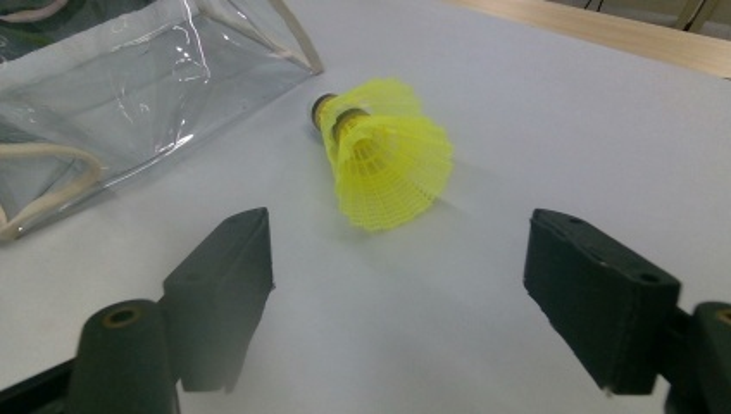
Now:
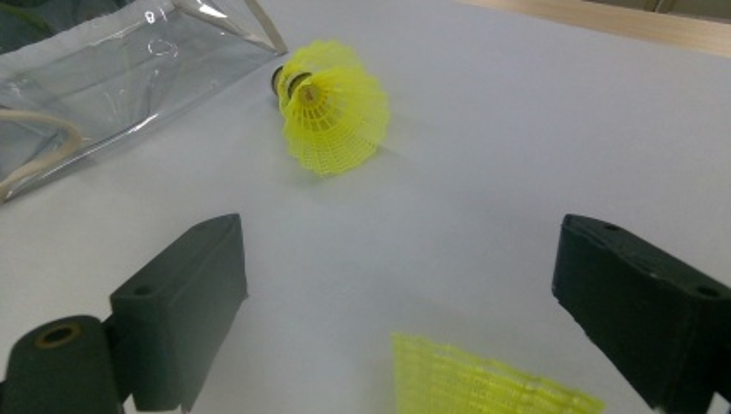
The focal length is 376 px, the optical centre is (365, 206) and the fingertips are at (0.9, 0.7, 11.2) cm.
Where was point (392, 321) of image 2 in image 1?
out of view
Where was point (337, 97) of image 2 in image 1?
[389, 138]
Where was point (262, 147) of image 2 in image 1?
[301, 188]
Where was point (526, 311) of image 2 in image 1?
out of view
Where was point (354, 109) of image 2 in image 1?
[409, 153]
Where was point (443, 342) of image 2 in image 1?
out of view
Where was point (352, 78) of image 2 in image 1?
[413, 124]
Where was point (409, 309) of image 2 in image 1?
out of view
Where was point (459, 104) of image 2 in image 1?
[522, 149]
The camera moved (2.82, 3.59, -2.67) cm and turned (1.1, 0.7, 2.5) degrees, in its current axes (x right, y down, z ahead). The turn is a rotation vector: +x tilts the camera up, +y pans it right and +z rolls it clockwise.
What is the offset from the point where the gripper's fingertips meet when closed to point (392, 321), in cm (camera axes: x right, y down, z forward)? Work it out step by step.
Match in image 1: out of view, so can't triangulate
Estimated depth ≈ 17.0 cm
Right of the camera = (x − centre x) × depth ÷ focal length = (392 − 365) × 17.0 ÷ 376 = 1.2 cm
Down from the camera = (y − centre y) × depth ÷ focal length = (321 − 206) × 17.0 ÷ 376 = 5.2 cm
From the fingertips = (right, down, depth) − fingertips = (1.2, 5.2, 17.0) − (0.9, 0.7, 11.2) = (0.3, 4.5, 5.8) cm
Would the fingertips close on that exact spot? no
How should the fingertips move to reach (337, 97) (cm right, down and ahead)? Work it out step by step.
Match in image 1: (389, 138)
Lens distortion: small
Corrected for the turn = (389, 138) rotated by (-1.1, -0.7, -2.5) degrees = (382, 145)
Parallax in y = 145 − 97 = 48 px
Pixels from centre = 145 − 206 = -61 px
Depth = (focal length × move down − pixels from centre × move ahead) ÷ parallax = (376 × 3.59 − (-61) × (-2.67)) ÷ 48 = (1349.84 − 162.87) ÷ 48 = 1186.97 ÷ 48 = 24.7 cm
Right of the camera = (x − centre x) × depth ÷ focal length = (337 − 365) × 24.7 ÷ 376 = -1.8 cm
Down from the camera = (y − centre y) × depth ÷ focal length = (97 − 206) × 24.7 ÷ 376 = -7.2 cm
From the fingertips = (right, down, depth) − fingertips = (-1.8, -7.2, 24.7) − (0.9, 0.7, 11.2) = (-2.7, -7.9, 13.5) cm
Would the fingertips close on that exact spot? no
